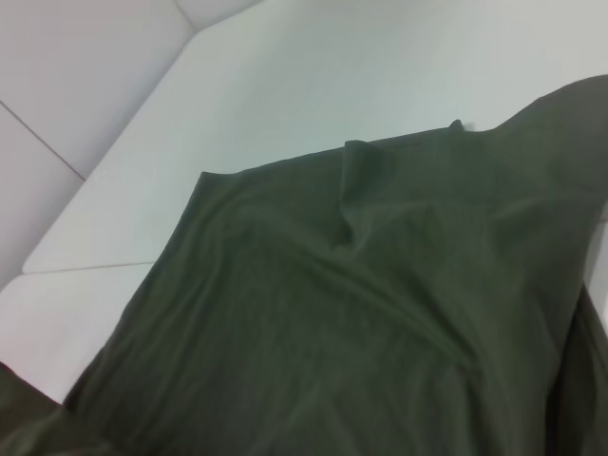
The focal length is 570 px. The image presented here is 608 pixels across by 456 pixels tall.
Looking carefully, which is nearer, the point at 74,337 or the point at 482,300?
the point at 482,300

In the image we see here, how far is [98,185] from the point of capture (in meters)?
0.906

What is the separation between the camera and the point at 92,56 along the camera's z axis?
3.347 ft

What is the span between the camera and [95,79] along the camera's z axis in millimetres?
1024

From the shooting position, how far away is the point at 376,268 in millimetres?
417

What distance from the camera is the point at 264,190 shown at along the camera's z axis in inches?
23.75

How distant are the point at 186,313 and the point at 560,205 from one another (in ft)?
1.096

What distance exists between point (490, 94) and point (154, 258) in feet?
1.270

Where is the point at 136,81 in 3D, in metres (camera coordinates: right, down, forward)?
(-0.323, -0.281, 1.086)

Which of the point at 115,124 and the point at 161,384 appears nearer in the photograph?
the point at 161,384

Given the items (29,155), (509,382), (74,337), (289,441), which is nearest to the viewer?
(509,382)

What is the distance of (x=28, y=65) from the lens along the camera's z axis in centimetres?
93.4

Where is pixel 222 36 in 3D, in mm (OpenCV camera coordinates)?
(-159, -360, 1070)

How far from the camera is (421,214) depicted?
40.2 centimetres

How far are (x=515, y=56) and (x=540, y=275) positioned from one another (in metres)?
0.276

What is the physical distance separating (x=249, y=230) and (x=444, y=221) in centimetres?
23.7

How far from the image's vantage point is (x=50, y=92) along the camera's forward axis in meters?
0.961

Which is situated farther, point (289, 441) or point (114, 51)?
point (114, 51)

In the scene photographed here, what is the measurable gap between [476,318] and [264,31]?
2.453 ft

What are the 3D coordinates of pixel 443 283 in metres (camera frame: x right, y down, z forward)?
(0.085, 0.033, 0.367)

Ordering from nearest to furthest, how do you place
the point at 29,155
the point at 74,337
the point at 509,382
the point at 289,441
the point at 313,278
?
the point at 509,382, the point at 289,441, the point at 313,278, the point at 74,337, the point at 29,155

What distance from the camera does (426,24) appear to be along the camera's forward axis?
0.660 m

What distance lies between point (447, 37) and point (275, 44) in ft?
1.151
